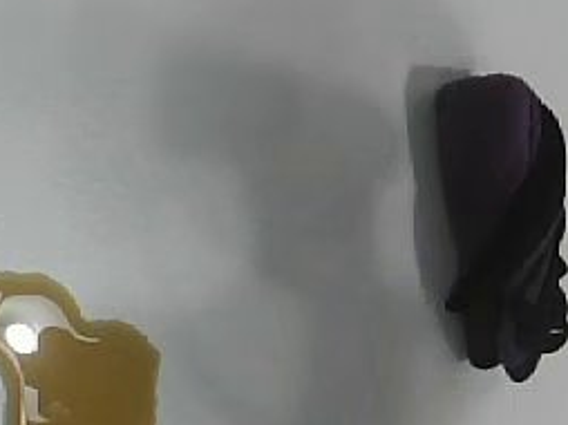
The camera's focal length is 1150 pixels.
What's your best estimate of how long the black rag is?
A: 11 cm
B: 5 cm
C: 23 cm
A
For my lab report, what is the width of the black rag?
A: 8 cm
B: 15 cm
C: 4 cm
C
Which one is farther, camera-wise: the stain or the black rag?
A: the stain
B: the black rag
B
